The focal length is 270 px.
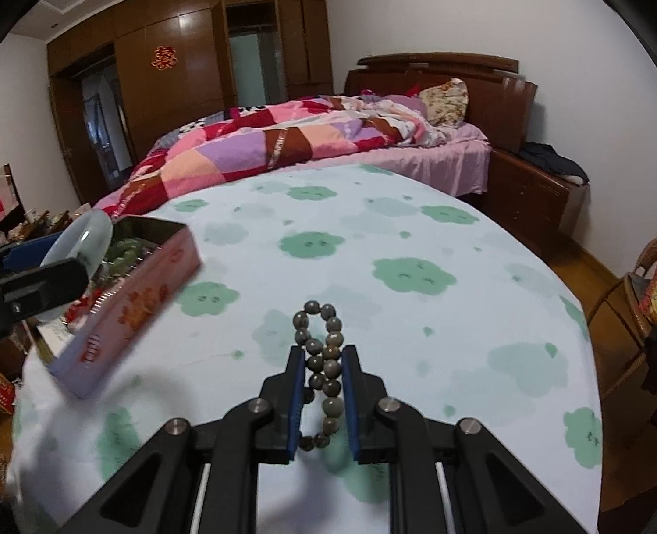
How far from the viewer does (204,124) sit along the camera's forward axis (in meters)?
1.617

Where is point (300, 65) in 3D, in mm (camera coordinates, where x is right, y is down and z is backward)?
(-323, -2521, -2636)

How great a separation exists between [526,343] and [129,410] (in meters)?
0.288

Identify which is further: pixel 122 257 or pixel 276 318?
pixel 122 257

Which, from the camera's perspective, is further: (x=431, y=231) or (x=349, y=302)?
(x=431, y=231)

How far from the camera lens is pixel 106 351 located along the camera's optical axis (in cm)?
15.6

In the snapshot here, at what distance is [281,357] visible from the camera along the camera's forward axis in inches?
6.72

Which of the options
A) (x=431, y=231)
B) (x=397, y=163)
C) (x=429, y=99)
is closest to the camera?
(x=431, y=231)

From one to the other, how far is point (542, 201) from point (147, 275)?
1.504 meters

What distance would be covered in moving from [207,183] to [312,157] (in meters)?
0.402

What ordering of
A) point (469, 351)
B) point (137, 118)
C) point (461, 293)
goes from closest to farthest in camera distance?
1. point (469, 351)
2. point (461, 293)
3. point (137, 118)

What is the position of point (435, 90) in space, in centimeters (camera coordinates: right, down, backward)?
(70.2, -115.7, -137.7)

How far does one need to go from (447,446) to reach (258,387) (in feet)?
0.412

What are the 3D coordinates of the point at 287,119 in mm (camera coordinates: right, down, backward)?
(-188, -704, -1131)

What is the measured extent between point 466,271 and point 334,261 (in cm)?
12.1

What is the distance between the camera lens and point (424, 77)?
153.6 cm

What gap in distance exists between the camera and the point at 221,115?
1.765 metres

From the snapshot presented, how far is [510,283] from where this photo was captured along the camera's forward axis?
0.642 feet

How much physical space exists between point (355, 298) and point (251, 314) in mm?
83

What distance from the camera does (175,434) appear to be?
0.056 m

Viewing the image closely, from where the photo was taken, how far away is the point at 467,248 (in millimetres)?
240

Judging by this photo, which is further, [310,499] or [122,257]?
[122,257]

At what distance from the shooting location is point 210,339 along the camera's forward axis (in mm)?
185
